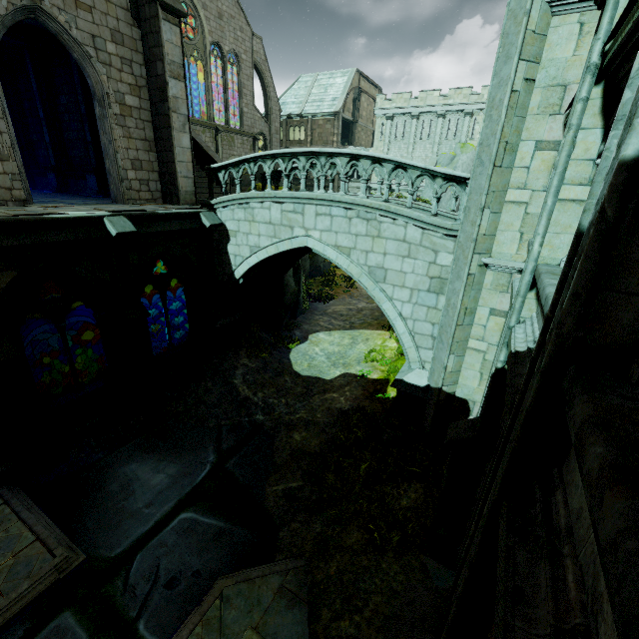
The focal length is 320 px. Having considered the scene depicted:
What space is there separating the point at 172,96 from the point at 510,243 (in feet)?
39.1

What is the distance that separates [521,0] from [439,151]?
3985 cm

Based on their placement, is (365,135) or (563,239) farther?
(365,135)

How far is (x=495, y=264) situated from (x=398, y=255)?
246cm

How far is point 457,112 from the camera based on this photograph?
38.4m

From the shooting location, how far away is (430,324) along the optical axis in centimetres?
908

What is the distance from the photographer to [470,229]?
7.33 metres

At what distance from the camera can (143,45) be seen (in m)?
10.9

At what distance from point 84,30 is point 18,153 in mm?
4216

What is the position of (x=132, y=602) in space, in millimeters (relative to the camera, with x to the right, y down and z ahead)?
(-3566, 5392, 6086)

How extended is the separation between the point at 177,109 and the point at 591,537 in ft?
47.8

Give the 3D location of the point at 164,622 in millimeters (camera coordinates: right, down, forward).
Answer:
(-2838, 5539, 5840)

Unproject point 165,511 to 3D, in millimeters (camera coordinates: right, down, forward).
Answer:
(-3755, 4679, 7777)

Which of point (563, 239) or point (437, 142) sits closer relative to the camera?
point (563, 239)

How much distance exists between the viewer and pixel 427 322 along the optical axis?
911 centimetres

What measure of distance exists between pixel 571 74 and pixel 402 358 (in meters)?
9.61

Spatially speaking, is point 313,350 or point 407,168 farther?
point 313,350

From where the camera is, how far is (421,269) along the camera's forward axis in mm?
8727

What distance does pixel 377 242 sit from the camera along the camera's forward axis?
358 inches

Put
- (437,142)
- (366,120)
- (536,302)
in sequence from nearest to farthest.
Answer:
(536,302) < (437,142) < (366,120)

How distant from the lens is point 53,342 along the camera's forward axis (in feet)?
84.7

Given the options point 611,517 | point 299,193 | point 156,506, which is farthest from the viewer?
point 299,193

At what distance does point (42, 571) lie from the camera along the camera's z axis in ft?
20.3
